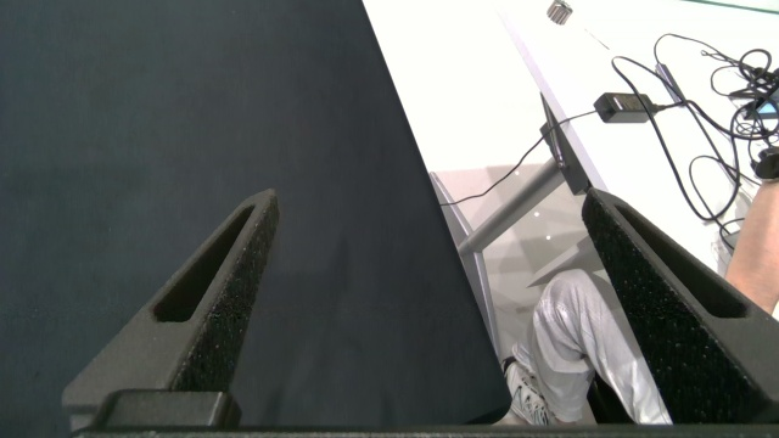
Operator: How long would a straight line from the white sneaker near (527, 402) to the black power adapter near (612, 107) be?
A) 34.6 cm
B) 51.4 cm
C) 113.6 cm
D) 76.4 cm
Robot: D) 76.4 cm
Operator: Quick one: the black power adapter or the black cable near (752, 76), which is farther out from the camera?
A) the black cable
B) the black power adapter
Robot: A) the black cable
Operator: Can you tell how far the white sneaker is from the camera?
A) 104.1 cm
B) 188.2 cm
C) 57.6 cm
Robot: A) 104.1 cm
